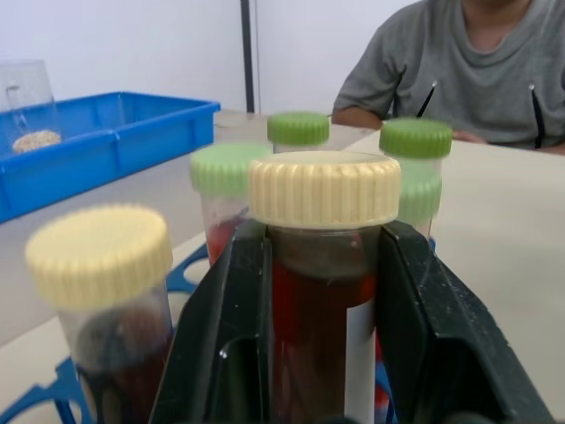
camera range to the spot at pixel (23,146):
18.5 in
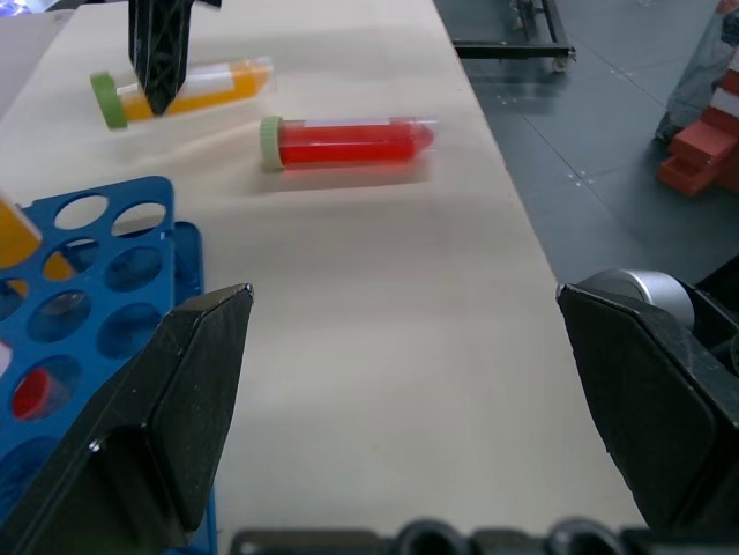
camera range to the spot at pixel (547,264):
9.8 in
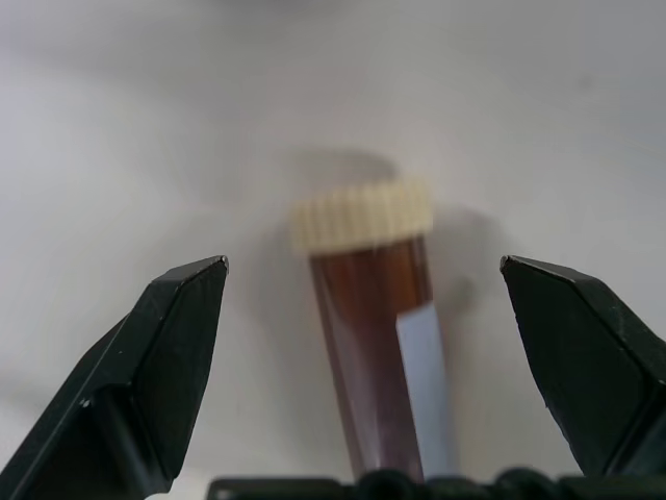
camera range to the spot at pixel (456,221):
4.3 in
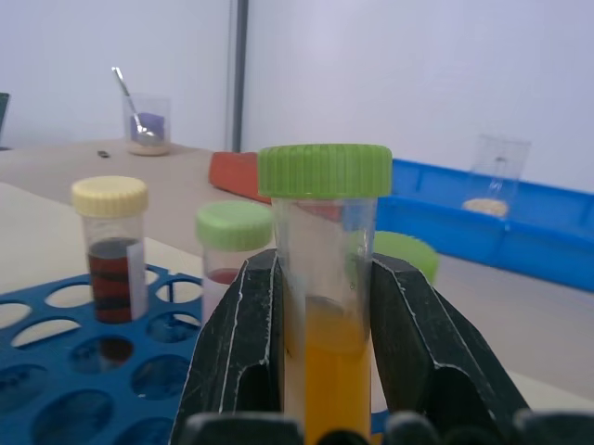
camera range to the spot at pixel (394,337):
2.8 in
